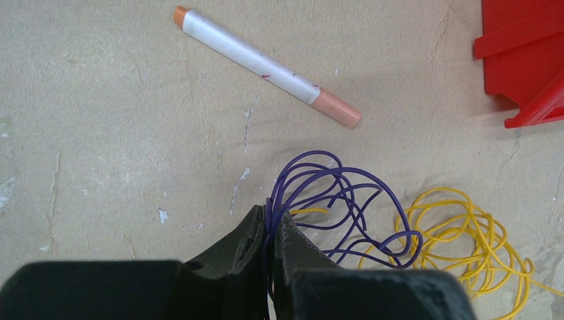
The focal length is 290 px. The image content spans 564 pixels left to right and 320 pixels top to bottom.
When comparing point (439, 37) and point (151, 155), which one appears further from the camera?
point (439, 37)

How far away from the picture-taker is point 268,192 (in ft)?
0.594

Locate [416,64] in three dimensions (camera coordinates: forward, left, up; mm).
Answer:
(195, -90, 67)

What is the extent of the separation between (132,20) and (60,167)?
9.1 centimetres

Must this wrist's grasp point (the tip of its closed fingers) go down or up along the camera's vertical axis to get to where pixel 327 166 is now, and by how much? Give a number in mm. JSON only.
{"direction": "up", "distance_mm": 23}

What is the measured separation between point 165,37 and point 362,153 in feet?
0.461

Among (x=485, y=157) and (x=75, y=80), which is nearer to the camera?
(x=75, y=80)

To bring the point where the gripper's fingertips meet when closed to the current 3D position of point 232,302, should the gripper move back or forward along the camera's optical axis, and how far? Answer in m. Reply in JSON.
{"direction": "back", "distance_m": 0.097}

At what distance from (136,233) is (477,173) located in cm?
23.7

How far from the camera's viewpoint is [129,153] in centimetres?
16.3

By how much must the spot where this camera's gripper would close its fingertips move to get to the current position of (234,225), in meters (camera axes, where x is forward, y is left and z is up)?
(0.030, 0.025, -0.014)

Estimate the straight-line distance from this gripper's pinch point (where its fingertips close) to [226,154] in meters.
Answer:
0.049

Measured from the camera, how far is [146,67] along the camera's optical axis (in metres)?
0.162

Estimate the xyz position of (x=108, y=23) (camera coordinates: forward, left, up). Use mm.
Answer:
(157, 99, 77)

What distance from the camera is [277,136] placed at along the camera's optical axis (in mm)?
180

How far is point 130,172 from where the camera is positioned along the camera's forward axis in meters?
0.164

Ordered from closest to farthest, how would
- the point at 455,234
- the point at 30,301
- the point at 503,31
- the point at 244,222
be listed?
the point at 30,301
the point at 244,222
the point at 503,31
the point at 455,234

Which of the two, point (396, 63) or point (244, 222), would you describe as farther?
point (396, 63)

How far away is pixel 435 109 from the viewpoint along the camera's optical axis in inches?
7.89

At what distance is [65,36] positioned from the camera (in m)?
0.153

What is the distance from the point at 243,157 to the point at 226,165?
0.037 ft

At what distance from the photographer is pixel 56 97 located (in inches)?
6.08

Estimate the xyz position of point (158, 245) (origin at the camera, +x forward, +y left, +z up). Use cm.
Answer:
(17.0, 7.6, -4.9)

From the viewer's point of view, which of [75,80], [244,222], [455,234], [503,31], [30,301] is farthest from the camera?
[455,234]

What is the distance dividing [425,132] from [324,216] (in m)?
0.093

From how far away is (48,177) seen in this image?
0.156 metres

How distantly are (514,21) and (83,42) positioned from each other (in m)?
0.257
